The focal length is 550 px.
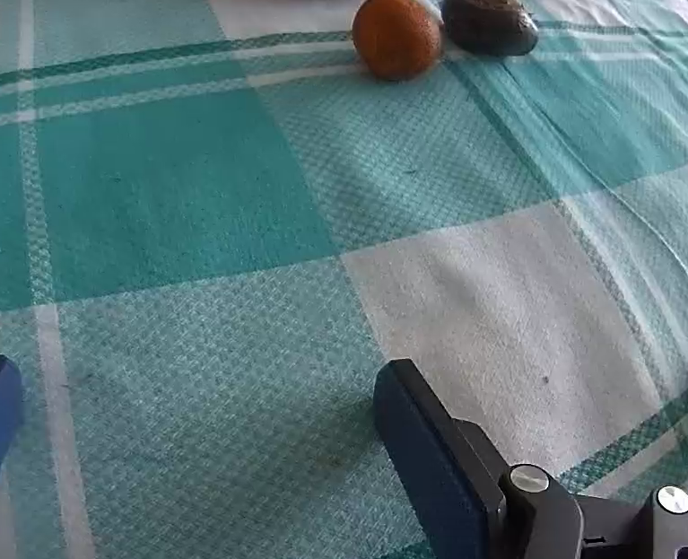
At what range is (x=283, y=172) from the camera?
0.159 metres

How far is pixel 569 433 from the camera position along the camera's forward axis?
0.437 ft

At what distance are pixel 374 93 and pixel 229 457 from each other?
0.131 metres

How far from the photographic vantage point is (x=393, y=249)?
15.2 cm

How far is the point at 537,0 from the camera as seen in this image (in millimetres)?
267

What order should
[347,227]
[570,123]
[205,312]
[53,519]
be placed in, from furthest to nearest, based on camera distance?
[570,123] → [347,227] → [205,312] → [53,519]

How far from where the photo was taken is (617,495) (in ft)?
0.413

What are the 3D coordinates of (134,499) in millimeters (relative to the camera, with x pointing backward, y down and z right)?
(-103, 47, -41)

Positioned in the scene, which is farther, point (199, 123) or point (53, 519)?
point (199, 123)

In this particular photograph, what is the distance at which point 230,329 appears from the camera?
129mm

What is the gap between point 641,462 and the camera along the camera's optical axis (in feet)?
0.436

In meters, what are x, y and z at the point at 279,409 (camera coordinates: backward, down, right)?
(-0.121, 0.029, -0.013)

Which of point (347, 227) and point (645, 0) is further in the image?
point (645, 0)

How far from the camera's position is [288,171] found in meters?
0.159

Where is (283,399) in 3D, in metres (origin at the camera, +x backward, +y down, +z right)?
(-0.123, 0.027, -0.013)

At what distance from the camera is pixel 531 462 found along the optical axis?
12.7 centimetres

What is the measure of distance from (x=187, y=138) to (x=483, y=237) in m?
0.094

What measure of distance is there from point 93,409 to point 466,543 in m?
0.082

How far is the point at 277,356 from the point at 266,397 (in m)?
0.011

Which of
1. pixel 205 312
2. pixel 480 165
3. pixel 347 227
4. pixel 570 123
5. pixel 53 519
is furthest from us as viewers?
pixel 570 123

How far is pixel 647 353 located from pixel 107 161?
6.82 inches

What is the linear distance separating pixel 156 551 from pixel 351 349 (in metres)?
0.064

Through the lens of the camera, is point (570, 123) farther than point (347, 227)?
Yes
